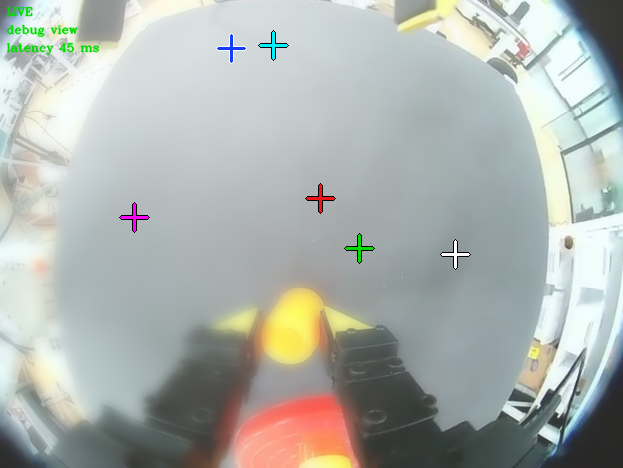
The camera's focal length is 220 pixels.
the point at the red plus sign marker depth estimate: 15 centimetres
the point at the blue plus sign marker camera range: 16 centimetres
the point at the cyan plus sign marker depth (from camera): 16 centimetres
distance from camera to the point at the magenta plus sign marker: 14 centimetres
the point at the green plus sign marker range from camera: 15 centimetres
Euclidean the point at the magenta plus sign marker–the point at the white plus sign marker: 27 centimetres
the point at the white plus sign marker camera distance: 15 centimetres
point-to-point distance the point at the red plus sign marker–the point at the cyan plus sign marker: 17 centimetres
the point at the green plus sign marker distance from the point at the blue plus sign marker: 24 centimetres
